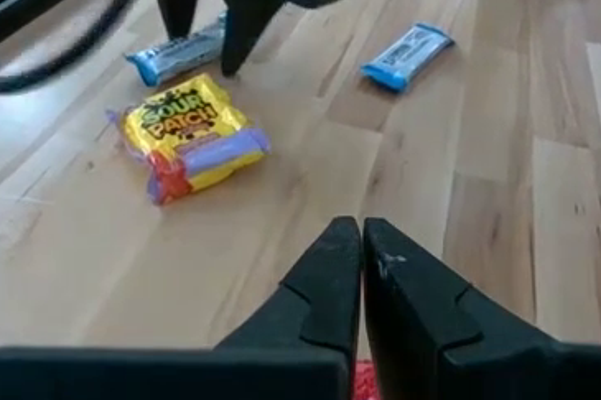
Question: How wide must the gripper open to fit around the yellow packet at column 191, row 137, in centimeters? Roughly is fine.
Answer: 6 cm

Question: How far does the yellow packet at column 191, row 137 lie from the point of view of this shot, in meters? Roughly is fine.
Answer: 0.28 m

